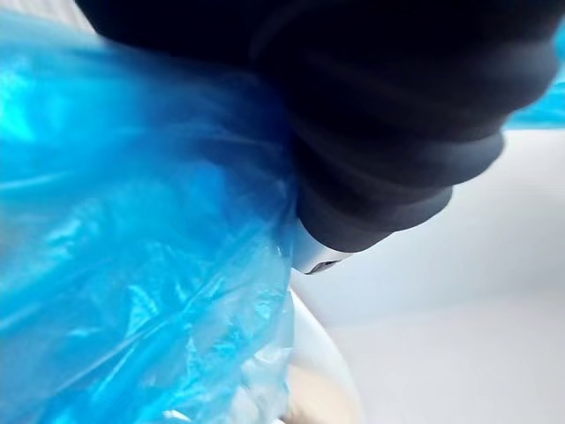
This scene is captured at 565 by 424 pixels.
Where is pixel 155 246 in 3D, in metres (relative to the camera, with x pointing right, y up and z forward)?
(-0.048, -0.009, 0.097)

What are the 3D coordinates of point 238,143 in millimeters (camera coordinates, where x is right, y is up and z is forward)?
(-17, 26, 88)

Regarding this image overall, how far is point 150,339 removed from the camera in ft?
0.324

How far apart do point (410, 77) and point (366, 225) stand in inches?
1.66

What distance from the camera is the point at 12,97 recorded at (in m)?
0.074

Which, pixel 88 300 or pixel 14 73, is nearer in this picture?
pixel 14 73

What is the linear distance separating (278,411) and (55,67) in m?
0.204

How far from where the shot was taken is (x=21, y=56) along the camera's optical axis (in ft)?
0.247

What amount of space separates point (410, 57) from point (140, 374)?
0.134m

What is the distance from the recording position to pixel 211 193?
9.5cm

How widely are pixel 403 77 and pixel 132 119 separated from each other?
79 millimetres

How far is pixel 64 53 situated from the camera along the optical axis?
0.243 ft

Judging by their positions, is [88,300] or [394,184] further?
[88,300]

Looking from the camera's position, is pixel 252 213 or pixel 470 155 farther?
pixel 252 213

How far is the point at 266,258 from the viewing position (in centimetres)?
10.6

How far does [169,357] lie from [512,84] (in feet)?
0.440

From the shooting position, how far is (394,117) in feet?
0.187

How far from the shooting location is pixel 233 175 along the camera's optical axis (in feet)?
0.304

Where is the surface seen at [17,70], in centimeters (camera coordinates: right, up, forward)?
(-7.7, 4.3, 7.4)

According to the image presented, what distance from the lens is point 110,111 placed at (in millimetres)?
81
